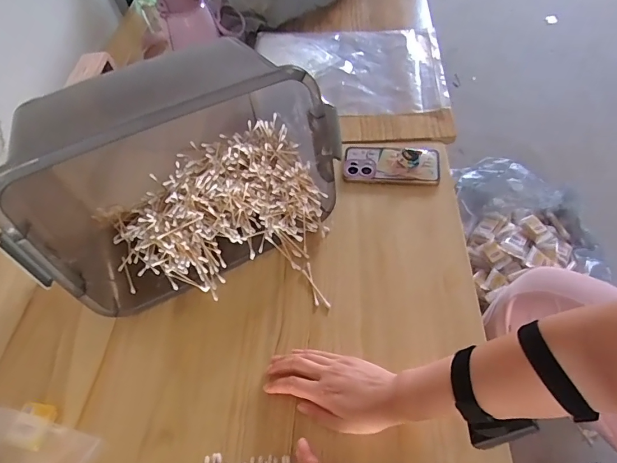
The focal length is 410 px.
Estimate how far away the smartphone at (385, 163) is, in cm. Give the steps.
Edge pixels: (342, 163), (440, 166)
Real size across the view ≈ 16.9 cm
Size in pixels = sqrt((440 - 342)^2 + (166 - 163)^2) = 98 px
Depth = focal length * real size / size in pixels = 410 * 16.9 / 98 = 70.7 cm
